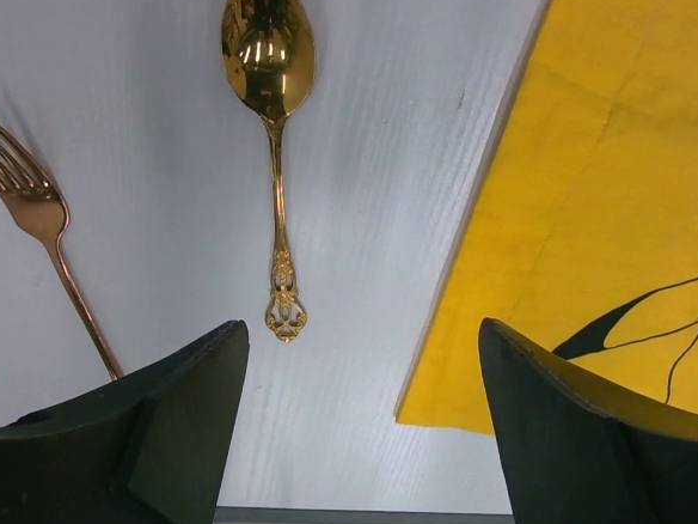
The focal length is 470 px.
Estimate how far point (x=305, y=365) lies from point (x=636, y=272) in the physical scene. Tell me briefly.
Close to 184 mm.

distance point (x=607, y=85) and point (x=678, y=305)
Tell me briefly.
Just about 137 mm.

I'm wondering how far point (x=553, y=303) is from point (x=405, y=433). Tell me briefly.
Straight line: 120 mm.

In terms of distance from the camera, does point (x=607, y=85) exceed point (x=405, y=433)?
no

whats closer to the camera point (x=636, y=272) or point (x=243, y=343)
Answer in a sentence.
That's point (x=243, y=343).

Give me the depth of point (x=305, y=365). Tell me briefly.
About 255 mm from the camera.

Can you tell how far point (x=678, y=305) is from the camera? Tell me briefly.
255 mm or so.

